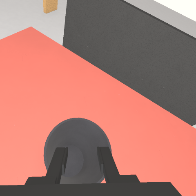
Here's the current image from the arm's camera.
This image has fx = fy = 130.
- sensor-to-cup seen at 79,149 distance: 26.5 cm
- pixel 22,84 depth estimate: 30.6 cm
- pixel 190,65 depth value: 52.1 cm
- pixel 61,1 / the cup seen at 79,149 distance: 252.2 cm
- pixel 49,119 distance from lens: 28.2 cm
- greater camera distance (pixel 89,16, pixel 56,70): pixel 89,16
